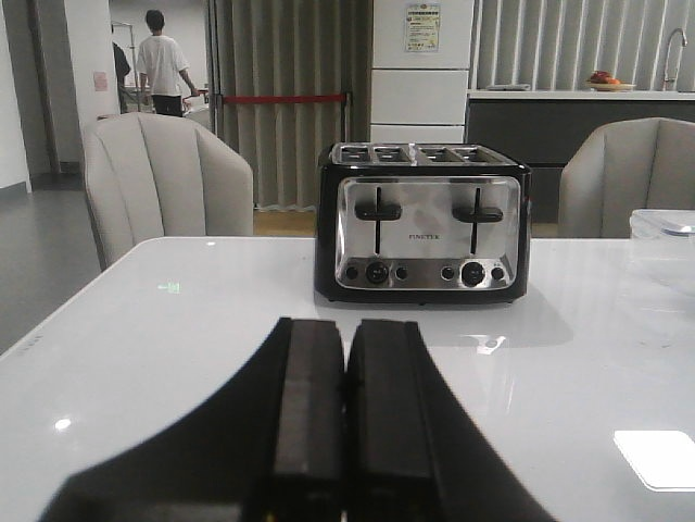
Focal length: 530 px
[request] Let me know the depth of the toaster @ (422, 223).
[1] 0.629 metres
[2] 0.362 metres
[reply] [1]
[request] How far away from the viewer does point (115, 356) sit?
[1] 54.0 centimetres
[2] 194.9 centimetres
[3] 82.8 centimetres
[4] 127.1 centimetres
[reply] [1]
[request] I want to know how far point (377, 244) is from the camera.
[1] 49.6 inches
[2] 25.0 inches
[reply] [2]
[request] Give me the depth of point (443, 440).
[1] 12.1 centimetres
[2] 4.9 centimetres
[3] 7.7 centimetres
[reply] [3]
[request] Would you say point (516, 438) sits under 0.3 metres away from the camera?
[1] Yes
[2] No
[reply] [2]
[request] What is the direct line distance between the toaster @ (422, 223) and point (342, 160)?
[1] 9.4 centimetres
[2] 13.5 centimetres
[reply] [2]
